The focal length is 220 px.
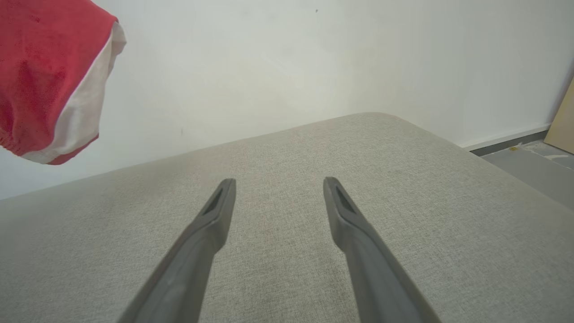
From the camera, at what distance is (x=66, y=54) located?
0.575 ft

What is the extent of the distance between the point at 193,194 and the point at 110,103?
416 mm

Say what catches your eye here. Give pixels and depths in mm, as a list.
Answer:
- white wall (314, 58): 536 mm

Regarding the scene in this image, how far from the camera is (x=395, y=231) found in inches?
8.00

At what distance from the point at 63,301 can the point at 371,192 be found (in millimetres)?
320

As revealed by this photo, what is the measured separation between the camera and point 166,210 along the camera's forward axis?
0.263m

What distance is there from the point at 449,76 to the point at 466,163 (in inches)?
19.61

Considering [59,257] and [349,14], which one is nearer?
[59,257]

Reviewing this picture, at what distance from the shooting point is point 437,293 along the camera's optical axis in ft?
0.512

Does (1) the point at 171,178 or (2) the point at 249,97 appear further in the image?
(2) the point at 249,97

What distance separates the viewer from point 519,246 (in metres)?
0.173

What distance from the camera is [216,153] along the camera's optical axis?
39.0 centimetres

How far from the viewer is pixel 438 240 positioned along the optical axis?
7.49 inches

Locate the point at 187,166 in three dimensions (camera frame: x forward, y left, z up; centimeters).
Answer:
(35.8, 16.6, 1.8)

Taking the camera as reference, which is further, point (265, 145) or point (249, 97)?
point (249, 97)

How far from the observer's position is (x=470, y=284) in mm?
157

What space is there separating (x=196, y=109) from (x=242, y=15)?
23.7 centimetres

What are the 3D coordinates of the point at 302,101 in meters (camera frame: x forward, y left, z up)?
(0.583, -0.039, 0.204)
